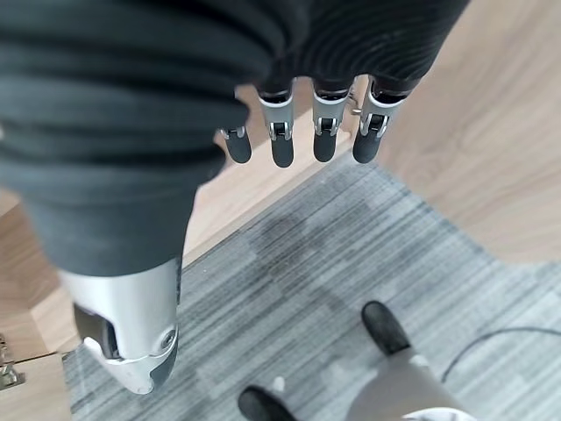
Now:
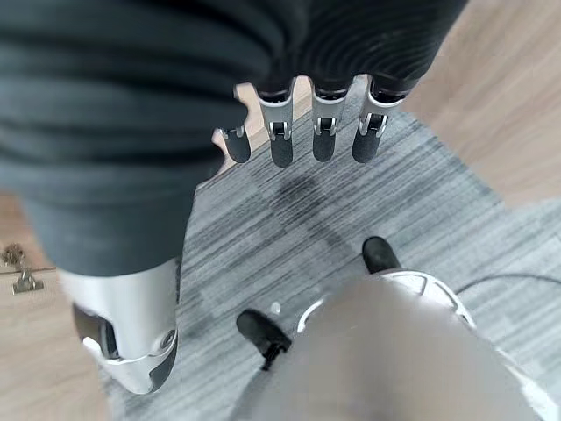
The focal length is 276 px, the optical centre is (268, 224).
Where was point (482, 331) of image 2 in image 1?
[499, 392]
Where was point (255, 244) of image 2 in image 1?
[255, 313]
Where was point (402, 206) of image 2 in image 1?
[401, 267]
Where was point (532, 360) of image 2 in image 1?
[550, 420]
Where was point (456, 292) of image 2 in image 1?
[466, 354]
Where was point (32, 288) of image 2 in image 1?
[13, 383]
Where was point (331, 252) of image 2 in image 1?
[334, 317]
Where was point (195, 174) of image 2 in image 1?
on the gripper
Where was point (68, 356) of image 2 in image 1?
out of view
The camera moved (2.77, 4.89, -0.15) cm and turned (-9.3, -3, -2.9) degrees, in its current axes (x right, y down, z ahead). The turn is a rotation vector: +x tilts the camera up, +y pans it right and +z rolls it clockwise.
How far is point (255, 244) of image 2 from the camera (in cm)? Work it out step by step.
Same point in image 1: (255, 313)
Lens distortion: small
Corrected for the turn = (255, 313) rotated by (9.3, 3, 2.9) degrees = (266, 265)
Parallax in y = 265 - 244 = 21 px
Pixels from centre = 265 - 224 = 41 px
Depth = (focal length × move down - pixels from centre × move ahead) / parallax = (276 × 4.89 - 41 × (-0.15)) / 21 = (1349.64 - (-6.15)) / 21 = 1355.79 / 21 = 64.6 cm
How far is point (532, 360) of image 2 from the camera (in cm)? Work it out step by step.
Same point in image 1: (550, 420)
Lens distortion: too large to triangulate
Depth by eye ≈ 54.4 cm
